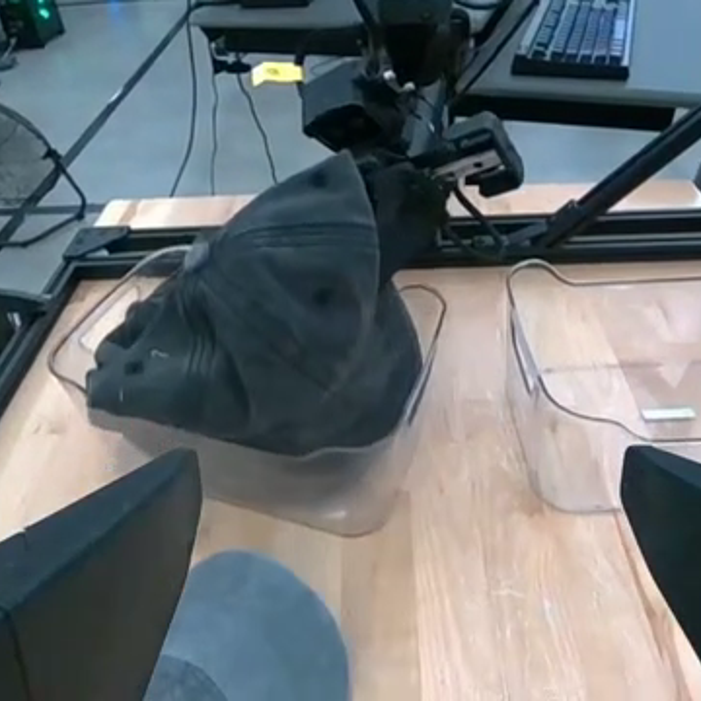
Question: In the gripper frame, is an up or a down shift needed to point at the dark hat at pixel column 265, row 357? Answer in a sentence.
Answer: The gripper should go down.

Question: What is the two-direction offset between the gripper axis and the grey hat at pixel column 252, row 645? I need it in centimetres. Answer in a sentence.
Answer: The gripper should go 6.1 centimeters to the left and 20.5 centimeters down.

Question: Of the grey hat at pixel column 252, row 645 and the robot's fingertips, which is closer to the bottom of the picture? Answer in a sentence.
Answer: The grey hat at pixel column 252, row 645 is closer to the bottom edge than the robot's fingertips.

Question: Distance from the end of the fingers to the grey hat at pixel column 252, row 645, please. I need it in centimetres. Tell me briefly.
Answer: About 27.1 centimeters straight-line.

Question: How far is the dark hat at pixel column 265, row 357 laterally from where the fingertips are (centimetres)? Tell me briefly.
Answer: Maybe 5.7 centimeters to the left.

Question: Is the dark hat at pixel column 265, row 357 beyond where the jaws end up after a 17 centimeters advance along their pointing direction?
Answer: Yes

